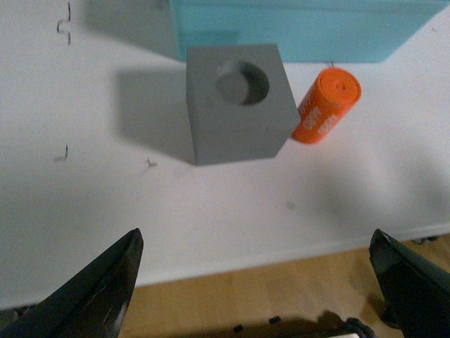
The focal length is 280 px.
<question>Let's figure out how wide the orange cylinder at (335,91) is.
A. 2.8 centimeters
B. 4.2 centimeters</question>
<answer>B</answer>
